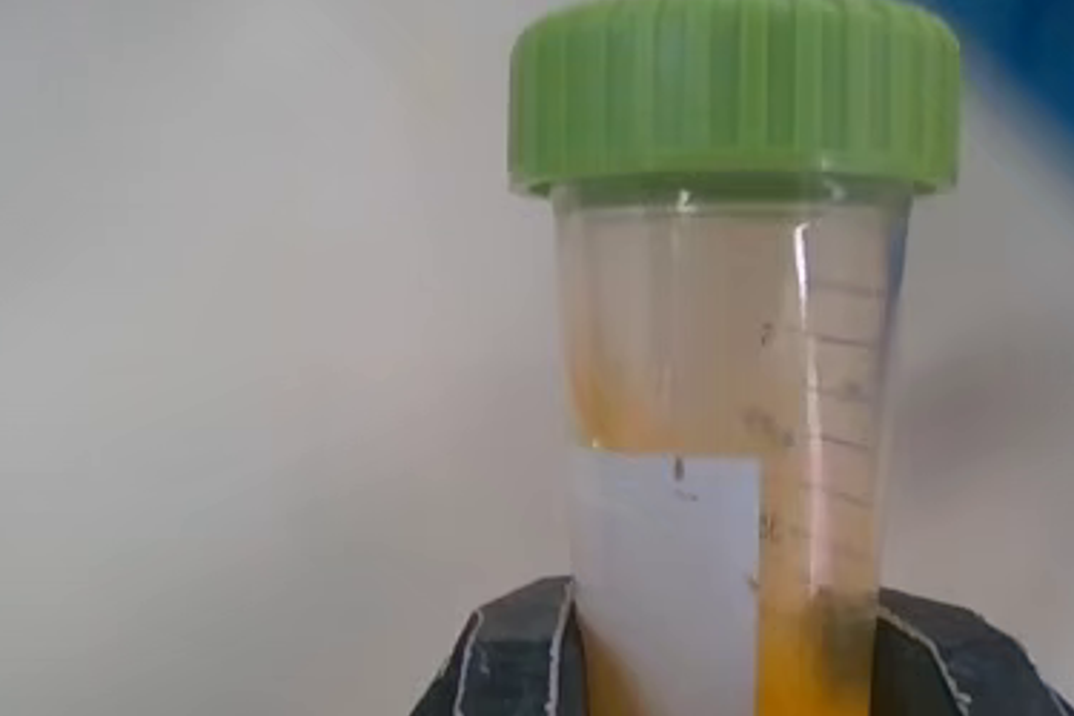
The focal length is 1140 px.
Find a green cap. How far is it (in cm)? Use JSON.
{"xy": [660, 84], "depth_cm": 7.4}
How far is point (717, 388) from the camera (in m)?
0.078
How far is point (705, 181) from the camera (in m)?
0.076
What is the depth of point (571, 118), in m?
0.076
